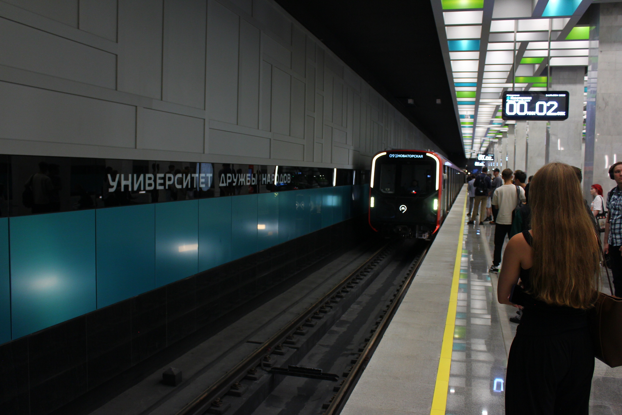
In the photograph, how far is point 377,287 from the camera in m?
9.92

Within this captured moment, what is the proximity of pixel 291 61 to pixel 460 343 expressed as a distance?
6.33 m

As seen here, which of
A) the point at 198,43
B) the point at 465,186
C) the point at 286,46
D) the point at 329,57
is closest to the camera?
the point at 198,43

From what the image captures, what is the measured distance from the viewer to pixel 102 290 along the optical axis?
4422 mm

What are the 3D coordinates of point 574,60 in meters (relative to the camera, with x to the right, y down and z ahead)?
(8.20, -4.57, 14.71)

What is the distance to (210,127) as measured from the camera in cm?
629

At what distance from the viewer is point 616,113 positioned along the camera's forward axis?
975 cm

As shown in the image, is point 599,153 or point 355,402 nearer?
point 355,402

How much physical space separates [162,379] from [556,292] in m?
4.17

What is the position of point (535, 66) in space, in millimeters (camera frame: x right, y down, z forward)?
(7961, -5013, 16797)

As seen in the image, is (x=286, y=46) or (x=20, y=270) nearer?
(x=20, y=270)

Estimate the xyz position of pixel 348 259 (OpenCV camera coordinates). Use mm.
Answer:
(1006, 1393, 12695)

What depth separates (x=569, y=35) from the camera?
12.7 metres

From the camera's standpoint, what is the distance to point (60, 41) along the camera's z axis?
12.9 ft

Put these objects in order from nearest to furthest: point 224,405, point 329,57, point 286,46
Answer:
1. point 224,405
2. point 286,46
3. point 329,57

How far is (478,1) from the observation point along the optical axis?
10.1 metres

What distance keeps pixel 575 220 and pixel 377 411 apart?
202cm

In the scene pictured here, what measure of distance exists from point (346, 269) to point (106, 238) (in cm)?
755

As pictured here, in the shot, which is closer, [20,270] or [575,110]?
[20,270]

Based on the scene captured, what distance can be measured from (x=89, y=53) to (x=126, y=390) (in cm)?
323

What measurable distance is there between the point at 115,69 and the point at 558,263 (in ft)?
13.7

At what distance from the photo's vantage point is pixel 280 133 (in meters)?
8.76

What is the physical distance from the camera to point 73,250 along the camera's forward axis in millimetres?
4062
